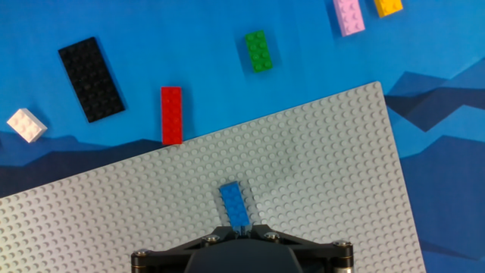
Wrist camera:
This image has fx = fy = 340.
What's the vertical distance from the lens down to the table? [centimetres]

about 29.8 cm

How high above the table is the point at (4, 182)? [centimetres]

about 0.0 cm

